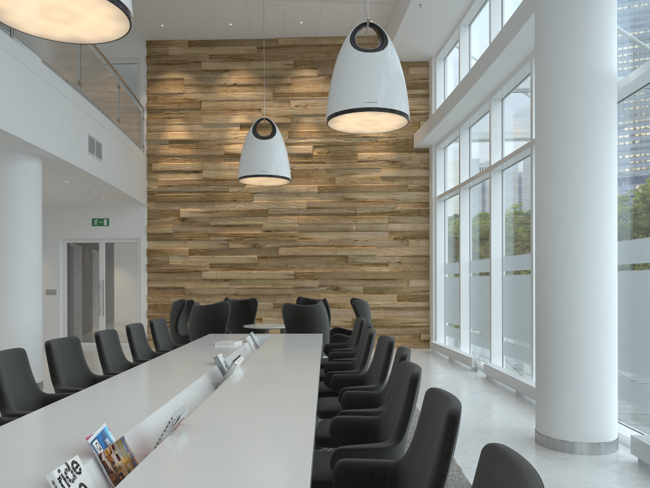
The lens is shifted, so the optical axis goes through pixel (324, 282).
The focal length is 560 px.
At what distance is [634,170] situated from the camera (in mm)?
5065

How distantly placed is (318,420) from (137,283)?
8.02 m

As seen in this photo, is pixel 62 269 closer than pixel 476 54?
No

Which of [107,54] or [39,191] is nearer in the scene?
[39,191]

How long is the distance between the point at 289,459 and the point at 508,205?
7.08 metres

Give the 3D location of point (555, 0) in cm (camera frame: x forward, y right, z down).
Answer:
(473, 193, -237)

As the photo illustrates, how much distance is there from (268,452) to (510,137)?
726 cm

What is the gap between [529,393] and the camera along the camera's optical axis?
661 cm

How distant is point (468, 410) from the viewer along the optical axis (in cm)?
624

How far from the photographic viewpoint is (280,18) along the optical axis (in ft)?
36.9

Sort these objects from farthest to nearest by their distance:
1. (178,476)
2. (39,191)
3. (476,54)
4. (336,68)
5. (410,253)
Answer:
(410,253)
(476,54)
(39,191)
(336,68)
(178,476)

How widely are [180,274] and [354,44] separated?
25.5ft

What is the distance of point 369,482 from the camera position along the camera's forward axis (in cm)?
246

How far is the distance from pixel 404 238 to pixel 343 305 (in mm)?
1951

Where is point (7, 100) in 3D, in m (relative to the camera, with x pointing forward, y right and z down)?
(6.26, -3.53, -2.03)

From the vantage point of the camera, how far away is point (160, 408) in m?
3.06

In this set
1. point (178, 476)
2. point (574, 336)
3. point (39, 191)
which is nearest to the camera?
point (178, 476)

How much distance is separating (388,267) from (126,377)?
8586mm

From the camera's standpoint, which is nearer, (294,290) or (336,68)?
(336,68)

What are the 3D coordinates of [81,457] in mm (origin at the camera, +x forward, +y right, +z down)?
(2195, -949, 681)

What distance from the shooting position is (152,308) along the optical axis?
40.5 feet

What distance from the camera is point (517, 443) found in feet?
16.2

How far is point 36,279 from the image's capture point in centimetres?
739
